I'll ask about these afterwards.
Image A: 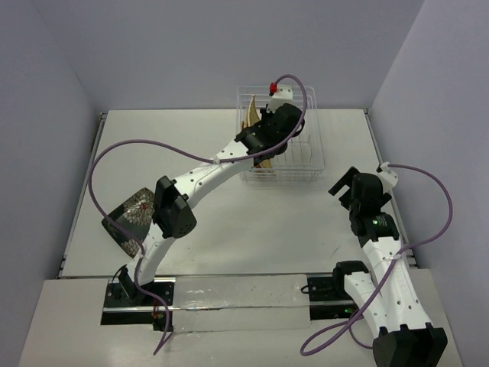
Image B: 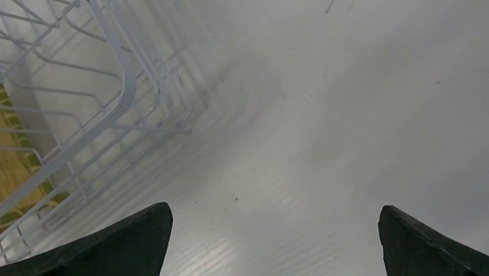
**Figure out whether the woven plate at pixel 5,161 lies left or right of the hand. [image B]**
Left.

